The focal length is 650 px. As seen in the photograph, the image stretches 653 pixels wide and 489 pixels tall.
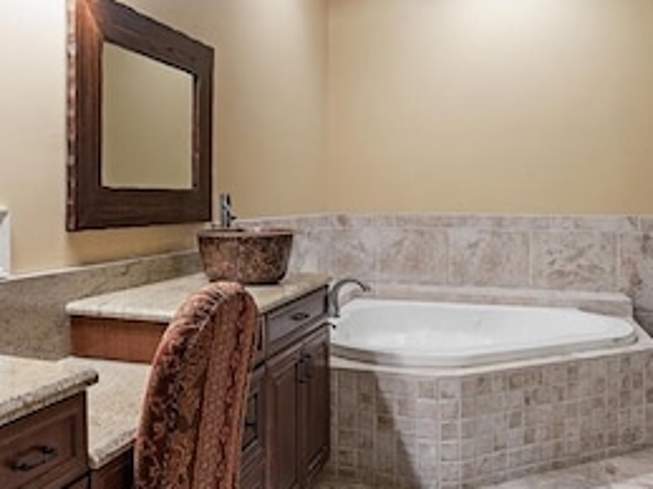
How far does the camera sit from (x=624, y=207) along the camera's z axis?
410 cm

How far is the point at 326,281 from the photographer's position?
2569 mm

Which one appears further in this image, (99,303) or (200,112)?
(200,112)

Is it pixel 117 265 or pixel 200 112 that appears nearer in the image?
pixel 117 265

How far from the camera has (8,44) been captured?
1.58 meters

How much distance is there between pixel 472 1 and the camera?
4.23m

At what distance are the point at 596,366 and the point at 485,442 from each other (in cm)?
68

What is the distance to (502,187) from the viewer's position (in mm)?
4252

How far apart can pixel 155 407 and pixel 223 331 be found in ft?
0.64

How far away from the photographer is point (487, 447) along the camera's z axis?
284 centimetres

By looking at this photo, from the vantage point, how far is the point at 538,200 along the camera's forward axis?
4205 mm

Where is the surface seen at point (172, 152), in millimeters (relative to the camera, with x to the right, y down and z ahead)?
(-596, -353, 2398)

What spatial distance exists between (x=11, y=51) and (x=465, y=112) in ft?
10.5

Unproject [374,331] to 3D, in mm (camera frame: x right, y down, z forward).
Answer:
(242, 487, 3876)

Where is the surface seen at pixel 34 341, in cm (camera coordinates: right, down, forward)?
(-79, 26, 167)

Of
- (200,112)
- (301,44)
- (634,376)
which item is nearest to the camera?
(200,112)

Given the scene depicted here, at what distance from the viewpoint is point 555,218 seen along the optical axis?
13.7ft

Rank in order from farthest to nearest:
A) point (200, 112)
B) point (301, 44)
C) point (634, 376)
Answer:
1. point (301, 44)
2. point (634, 376)
3. point (200, 112)

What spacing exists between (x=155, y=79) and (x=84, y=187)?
58cm

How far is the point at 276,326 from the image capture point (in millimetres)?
2075

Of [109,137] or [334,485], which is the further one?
[334,485]

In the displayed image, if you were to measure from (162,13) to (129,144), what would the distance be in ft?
1.86

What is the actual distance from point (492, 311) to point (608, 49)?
5.63 ft
